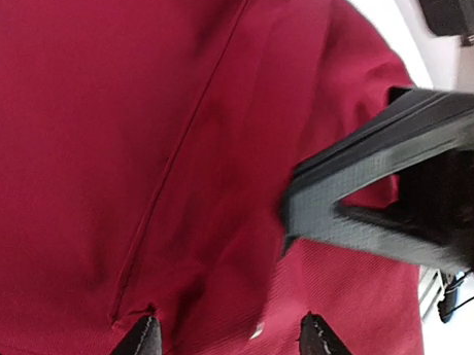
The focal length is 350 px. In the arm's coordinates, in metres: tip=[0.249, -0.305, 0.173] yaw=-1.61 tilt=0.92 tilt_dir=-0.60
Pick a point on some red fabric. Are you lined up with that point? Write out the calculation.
Red fabric: pixel (69, 116)
Where the gripper would land, going straight down: (223, 324)
Gap right in the picture ≈ -0.043 m
Gap up in the picture ≈ 0.082 m
Picture right, in the arm's axes = (cos(yaw), sin(yaw)) = (cos(-1.61), sin(-1.61)) = (-0.039, -0.999)
Picture up, in the arm's axes = (-sin(yaw), cos(yaw)) = (0.999, -0.039)
Move = gap right × picture right + gap up × picture up = -0.043 × (-0.039, -0.999) + 0.082 × (0.999, -0.039) = (0.084, 0.040) m
Goal = tip + move = (0.249, -0.305) + (0.084, 0.040) = (0.333, -0.265) m
Length of the move = √(0.084² + 0.040²) = 0.093 m
Lined up (within 0.02 m)? 0.093 ≥ 0.02, so no
